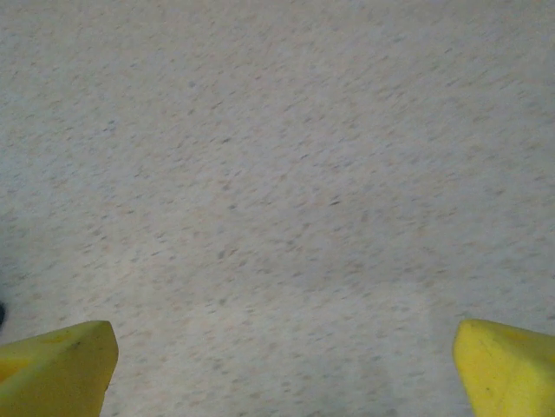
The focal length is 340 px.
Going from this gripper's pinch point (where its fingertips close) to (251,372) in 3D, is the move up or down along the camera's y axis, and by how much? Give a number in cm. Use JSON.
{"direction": "down", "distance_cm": 6.0}

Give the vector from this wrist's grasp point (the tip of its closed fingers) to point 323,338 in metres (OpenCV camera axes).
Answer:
(0.026, 0.041, 0.111)

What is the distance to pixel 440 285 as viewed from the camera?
21.0 centimetres

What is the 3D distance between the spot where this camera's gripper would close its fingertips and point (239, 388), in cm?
12.6

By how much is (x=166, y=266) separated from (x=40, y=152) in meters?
0.17

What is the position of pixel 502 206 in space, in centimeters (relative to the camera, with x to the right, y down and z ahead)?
(15.3, -0.4, 22.9)

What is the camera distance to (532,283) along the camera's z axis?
206 millimetres

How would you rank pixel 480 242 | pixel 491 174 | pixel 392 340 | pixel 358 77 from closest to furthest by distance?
1. pixel 392 340
2. pixel 480 242
3. pixel 491 174
4. pixel 358 77

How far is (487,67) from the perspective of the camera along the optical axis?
284 mm

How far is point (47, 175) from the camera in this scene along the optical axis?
27.8 centimetres

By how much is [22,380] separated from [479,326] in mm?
100

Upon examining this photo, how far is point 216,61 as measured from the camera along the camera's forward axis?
0.32 meters

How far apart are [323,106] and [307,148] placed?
0.04 metres

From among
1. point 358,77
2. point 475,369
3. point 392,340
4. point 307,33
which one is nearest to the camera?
point 475,369

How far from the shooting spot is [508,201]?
0.756ft

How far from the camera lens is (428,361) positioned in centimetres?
19.3

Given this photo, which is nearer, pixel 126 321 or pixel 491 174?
pixel 126 321

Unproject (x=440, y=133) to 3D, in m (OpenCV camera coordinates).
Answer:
(0.125, -0.060, 0.260)

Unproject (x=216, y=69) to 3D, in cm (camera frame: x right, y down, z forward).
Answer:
(-5.8, -13.2, 31.3)

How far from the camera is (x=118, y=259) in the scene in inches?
9.41

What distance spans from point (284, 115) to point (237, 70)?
7.2 centimetres

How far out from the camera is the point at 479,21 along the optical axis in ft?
1.01

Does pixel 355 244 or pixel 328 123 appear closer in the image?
pixel 355 244

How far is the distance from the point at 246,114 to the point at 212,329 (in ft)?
0.57

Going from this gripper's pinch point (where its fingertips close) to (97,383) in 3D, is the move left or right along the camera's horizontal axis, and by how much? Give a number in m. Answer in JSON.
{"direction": "left", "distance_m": 0.048}

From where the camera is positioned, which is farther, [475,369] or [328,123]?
[328,123]

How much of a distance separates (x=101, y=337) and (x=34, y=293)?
0.19 m
